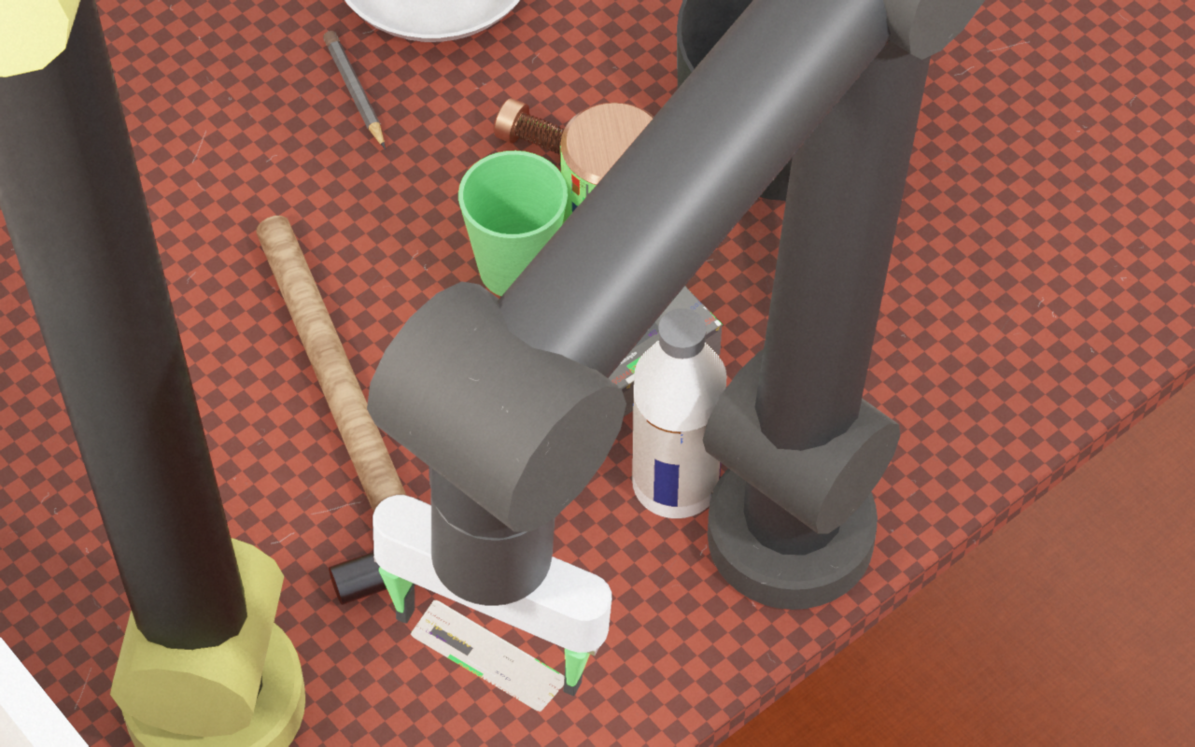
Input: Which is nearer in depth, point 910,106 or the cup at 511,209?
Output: Point 910,106
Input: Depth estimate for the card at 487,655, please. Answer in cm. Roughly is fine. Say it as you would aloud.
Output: One hundred fifty-nine centimetres
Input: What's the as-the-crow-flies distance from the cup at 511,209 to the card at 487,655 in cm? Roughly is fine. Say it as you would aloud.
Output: Fifty-one centimetres
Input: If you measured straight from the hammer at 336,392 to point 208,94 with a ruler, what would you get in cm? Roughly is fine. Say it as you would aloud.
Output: Thirty centimetres
